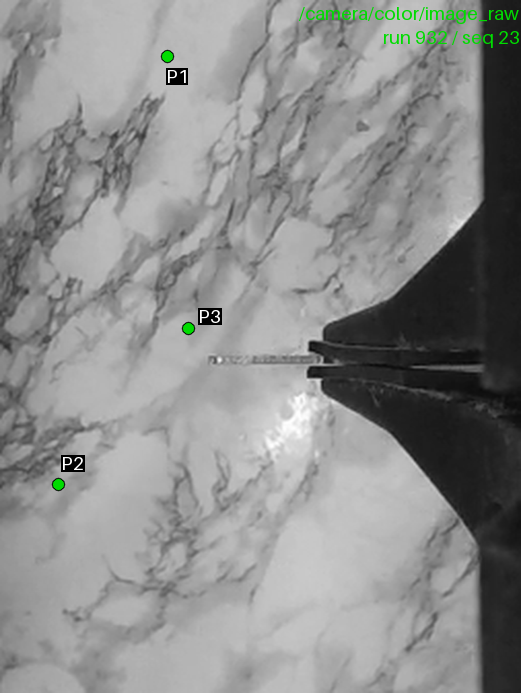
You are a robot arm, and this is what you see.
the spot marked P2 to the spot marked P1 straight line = 11 inches
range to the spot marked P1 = 18 inches
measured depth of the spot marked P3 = 18 inches
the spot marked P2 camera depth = 21 inches
